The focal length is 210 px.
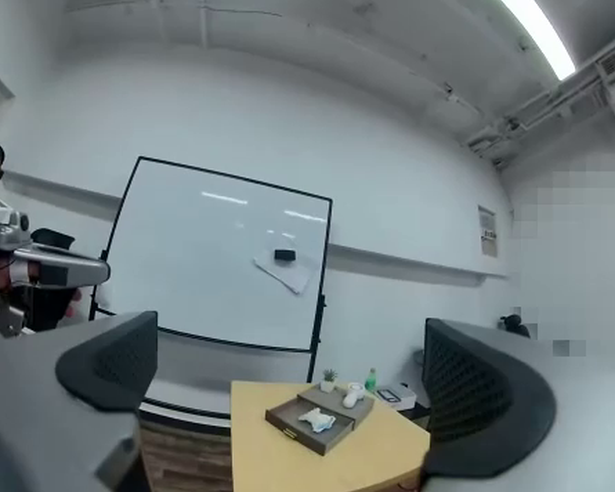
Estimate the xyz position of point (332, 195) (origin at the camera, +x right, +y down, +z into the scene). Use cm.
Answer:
(18.8, -37.2, 151.5)

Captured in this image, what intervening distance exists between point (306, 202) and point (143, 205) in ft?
3.067

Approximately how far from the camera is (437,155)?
2090 mm

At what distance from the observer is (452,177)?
83.53 inches

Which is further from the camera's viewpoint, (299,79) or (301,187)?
(299,79)

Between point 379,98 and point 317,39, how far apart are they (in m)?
0.934

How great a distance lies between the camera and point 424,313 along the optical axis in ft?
6.061

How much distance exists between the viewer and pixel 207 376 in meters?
1.166

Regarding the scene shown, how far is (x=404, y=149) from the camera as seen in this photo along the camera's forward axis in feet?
6.223

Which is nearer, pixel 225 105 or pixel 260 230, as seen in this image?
pixel 260 230

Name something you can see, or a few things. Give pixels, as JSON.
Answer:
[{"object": "table", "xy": [288, 477]}]

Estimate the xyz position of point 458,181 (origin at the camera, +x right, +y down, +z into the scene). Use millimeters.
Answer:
(1804, -718, 2148)

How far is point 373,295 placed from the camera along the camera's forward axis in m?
1.683

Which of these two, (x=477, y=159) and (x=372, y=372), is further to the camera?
(x=477, y=159)

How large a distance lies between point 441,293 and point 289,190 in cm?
185.1

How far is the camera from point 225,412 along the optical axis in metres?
1.165

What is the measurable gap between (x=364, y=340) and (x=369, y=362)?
0.202m

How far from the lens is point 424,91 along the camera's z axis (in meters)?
1.783
